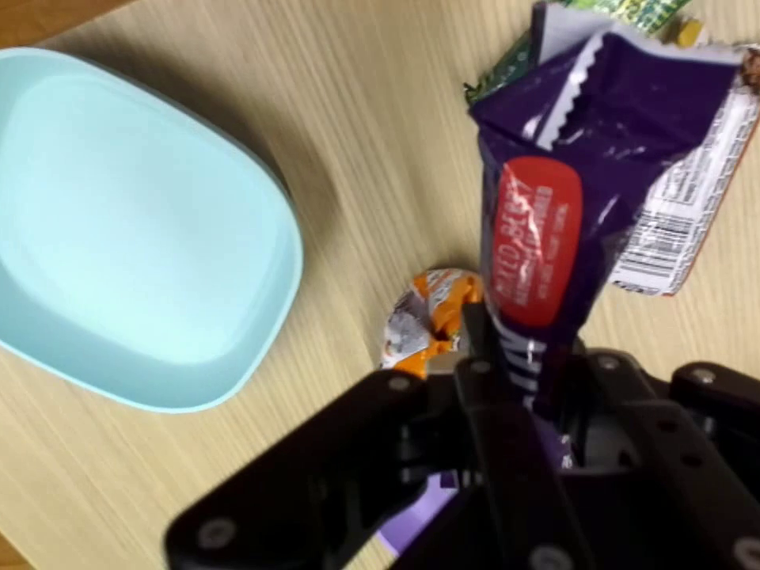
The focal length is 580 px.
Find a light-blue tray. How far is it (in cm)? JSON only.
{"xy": [117, 230], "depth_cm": 32.6}
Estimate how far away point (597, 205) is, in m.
0.115
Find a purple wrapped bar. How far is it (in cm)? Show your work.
Location: (568, 182)
Endpoints: (478, 139), (631, 227)
Apparent size = sqrt((631 - 478)^2 + (227 - 139)^2) = 177 px
Actual size: about 3.6 cm
Depth = focal length * actual size / apparent size = 580 * 3.6 / 177 = 11.8 cm
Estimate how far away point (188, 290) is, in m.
0.340
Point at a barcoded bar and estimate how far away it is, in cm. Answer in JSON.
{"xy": [674, 214], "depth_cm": 26.4}
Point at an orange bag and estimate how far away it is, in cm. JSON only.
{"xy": [433, 324], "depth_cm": 28.7}
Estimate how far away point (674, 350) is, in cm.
32.8
